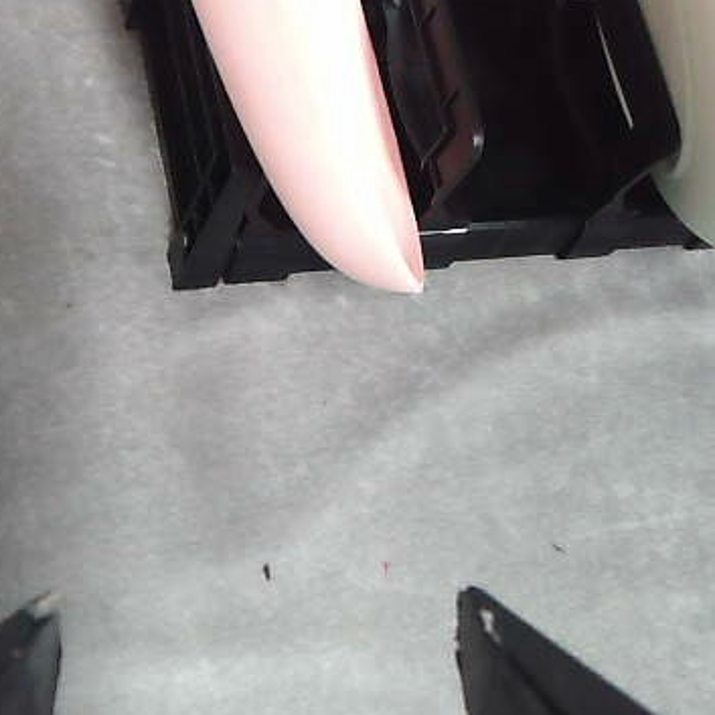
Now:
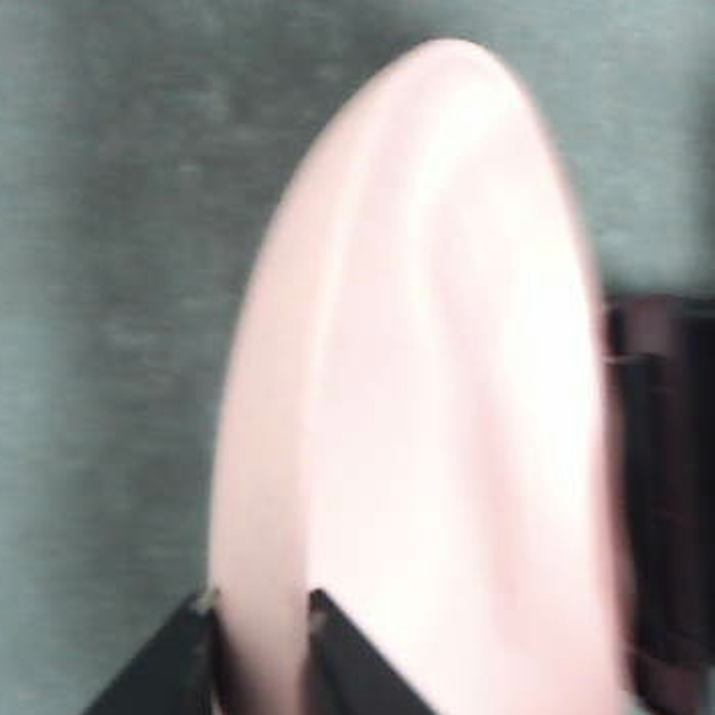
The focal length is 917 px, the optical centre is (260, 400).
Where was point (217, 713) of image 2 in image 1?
on the gripper
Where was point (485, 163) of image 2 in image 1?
out of view
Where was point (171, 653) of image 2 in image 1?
on the gripper
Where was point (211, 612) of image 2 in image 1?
on the gripper
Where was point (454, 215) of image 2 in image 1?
out of view
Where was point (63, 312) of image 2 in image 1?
out of view
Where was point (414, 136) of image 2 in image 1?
out of view
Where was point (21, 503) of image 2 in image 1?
out of view
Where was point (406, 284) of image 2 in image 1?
out of view
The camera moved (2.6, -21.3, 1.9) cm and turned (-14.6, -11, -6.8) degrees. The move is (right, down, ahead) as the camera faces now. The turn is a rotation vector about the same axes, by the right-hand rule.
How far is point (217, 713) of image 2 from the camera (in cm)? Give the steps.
Match in image 1: it moves with the camera, so can't triangulate
Depth by eye ~ 11.4 cm
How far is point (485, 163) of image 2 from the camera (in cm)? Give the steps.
Match in image 1: out of view, so can't triangulate
Depth by eye ~ 22.4 cm
